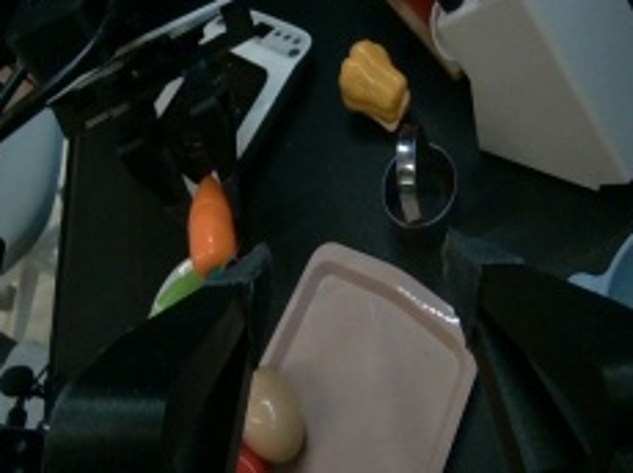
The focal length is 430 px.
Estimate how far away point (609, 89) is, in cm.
27.1
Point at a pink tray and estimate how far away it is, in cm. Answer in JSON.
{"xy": [381, 369], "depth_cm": 31.8}
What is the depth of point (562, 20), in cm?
25.0
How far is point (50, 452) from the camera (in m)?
0.069
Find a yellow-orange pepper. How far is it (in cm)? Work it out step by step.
Pixel: (370, 86)
Endpoints: (341, 66), (408, 99)
Span in the image = sqrt((408 - 341)**2 + (99 - 66)**2) = 75 px
Real span ~ 6.3 cm
Distance = focal length * real span / span in the image = 430 * 6.3 / 75 = 36.1 cm
